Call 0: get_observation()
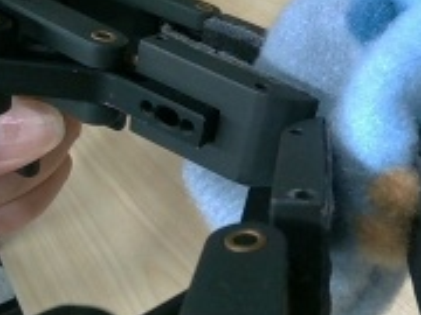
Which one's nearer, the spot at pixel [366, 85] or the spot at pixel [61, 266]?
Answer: The spot at pixel [366, 85] sits closer.
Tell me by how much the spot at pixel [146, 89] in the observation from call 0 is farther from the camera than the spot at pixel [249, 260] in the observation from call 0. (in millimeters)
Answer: Depth difference is 44 millimeters.
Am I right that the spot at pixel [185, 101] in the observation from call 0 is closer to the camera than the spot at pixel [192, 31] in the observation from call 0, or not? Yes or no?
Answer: yes
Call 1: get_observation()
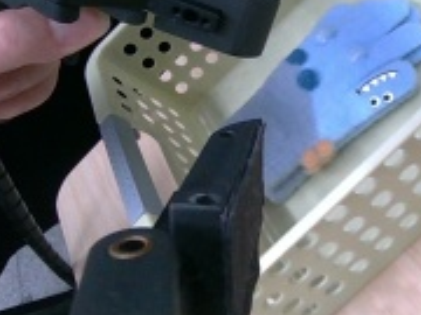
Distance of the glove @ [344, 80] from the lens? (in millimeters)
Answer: 268 millimeters or so.
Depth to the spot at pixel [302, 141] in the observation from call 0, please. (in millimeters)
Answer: About 82 millimeters.
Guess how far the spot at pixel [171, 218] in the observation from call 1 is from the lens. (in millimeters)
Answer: Close to 76 millimeters.
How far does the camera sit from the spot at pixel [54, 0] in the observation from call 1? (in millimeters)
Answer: Its depth is about 164 millimeters.
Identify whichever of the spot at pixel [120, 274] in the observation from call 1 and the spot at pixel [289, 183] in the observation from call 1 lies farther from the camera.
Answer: The spot at pixel [289, 183] in the observation from call 1, I'd say.
